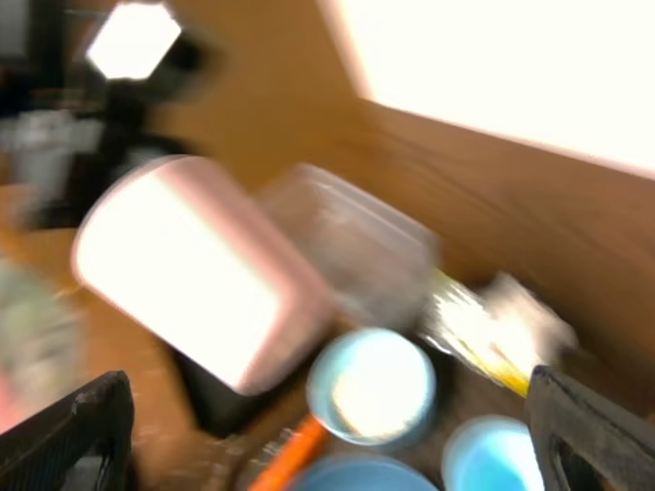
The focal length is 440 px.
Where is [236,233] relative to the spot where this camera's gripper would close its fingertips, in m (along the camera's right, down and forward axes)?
(-0.038, -0.039, 0.091)

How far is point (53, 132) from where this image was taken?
210mm

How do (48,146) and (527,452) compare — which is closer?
(48,146)

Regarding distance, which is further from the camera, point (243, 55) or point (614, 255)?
point (243, 55)

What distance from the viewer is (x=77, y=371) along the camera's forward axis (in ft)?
3.311

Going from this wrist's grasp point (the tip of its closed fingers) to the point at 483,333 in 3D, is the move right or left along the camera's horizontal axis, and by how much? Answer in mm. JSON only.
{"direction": "right", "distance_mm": 160}

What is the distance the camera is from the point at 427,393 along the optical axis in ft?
1.378

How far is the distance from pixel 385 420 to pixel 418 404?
0.135 ft

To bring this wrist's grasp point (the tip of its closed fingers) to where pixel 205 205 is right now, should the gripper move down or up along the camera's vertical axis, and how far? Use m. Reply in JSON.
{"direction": "up", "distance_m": 0.051}

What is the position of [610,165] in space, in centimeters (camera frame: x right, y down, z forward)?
(37.8, -10.6, 58.4)

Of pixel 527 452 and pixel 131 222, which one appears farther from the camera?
pixel 527 452

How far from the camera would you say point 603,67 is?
509 millimetres

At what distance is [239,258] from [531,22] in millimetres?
552

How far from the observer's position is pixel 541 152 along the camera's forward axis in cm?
66.3

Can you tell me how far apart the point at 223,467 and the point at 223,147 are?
65.2cm

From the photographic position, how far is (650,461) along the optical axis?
0.062 meters

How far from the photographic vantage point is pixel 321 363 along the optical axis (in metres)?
0.551

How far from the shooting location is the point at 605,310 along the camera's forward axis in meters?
0.447

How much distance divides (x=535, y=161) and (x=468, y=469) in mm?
480

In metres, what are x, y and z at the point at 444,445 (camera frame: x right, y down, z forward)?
(0.110, 0.189, 0.416)

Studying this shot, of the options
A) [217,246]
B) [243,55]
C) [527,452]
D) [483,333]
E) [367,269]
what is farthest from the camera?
[243,55]

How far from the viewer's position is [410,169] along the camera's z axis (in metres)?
0.780

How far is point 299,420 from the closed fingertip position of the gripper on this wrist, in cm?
44.2

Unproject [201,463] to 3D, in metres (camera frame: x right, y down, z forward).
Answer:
(-0.149, 0.257, 0.521)

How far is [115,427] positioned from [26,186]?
0.589 feet

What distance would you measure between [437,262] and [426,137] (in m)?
0.338

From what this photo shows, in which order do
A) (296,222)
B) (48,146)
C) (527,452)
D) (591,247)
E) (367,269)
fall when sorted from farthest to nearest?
(296,222) → (367,269) → (591,247) → (527,452) → (48,146)
